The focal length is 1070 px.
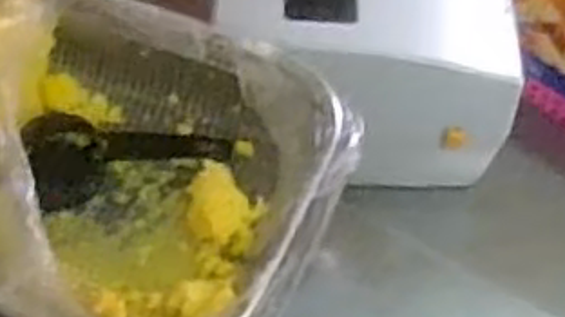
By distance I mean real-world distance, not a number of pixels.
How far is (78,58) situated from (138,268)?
0.141 m

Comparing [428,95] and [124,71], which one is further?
[428,95]

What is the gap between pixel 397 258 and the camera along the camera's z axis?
786mm

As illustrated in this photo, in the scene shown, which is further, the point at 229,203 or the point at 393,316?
the point at 393,316

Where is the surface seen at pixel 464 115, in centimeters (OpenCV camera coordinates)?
(12.5, -3.0, 74.7)

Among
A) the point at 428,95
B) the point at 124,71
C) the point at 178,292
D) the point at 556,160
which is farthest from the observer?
the point at 556,160

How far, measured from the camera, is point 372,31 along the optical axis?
0.713 meters

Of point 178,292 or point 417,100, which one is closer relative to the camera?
point 178,292

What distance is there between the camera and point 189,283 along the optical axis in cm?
59.0

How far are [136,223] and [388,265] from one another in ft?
0.714

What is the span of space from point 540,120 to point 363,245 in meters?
0.185

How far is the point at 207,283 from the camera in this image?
587mm

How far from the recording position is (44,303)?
0.533 metres

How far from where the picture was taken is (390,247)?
0.790 m

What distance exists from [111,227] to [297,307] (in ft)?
0.470

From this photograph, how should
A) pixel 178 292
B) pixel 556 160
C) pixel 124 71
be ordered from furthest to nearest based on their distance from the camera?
pixel 556 160 → pixel 124 71 → pixel 178 292

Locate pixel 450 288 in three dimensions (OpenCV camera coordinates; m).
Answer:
(0.108, 0.084, 0.705)

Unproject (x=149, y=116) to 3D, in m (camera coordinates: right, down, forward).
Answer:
(-0.083, -0.026, 0.664)

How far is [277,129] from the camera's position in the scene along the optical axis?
61.9 cm

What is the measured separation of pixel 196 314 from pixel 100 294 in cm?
5.7

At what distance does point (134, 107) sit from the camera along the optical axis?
0.662m

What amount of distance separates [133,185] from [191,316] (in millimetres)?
110

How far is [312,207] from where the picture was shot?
0.585m
